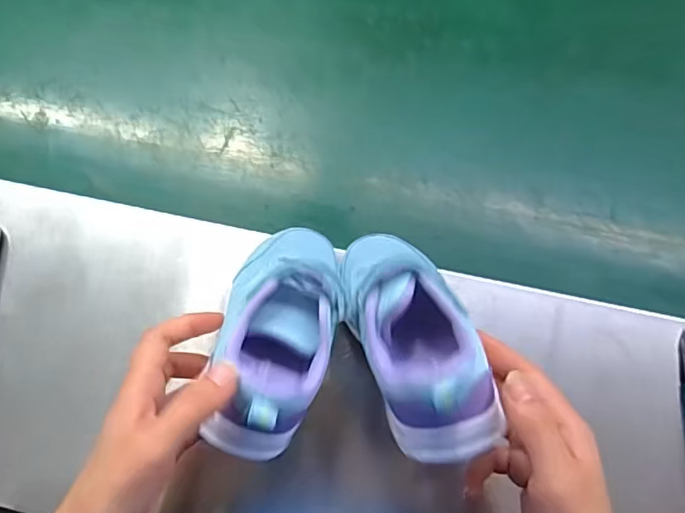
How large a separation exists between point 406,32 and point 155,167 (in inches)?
10.89

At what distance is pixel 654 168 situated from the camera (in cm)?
52.3

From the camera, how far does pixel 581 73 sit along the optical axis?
1.799ft

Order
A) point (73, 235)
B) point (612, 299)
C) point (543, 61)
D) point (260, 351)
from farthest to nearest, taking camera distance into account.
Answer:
point (543, 61), point (612, 299), point (73, 235), point (260, 351)

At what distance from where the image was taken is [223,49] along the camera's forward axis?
1.716 ft

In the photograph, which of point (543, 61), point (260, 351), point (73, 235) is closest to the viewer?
point (260, 351)

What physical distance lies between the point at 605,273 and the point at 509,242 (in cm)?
8.2

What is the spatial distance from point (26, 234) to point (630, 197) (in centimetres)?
51.8

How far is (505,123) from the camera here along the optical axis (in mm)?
520

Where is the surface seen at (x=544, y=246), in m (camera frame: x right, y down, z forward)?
(0.169, -0.008, 0.486)

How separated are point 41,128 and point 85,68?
0.074 m

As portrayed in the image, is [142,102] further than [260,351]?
Yes

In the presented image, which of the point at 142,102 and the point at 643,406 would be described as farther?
the point at 142,102

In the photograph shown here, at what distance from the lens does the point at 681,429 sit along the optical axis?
43.1 cm

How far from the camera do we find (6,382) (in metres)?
0.396

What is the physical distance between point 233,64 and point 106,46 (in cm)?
12.6

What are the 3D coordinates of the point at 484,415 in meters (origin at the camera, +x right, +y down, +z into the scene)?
(0.076, 0.087, 0.309)

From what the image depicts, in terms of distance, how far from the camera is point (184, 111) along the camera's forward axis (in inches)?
19.64

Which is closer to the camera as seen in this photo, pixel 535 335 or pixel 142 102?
pixel 535 335

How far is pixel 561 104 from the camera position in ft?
1.741

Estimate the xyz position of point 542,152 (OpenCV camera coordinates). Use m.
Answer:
(0.176, -0.093, 0.514)

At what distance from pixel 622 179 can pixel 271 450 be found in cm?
39.3

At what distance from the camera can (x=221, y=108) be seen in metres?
0.504
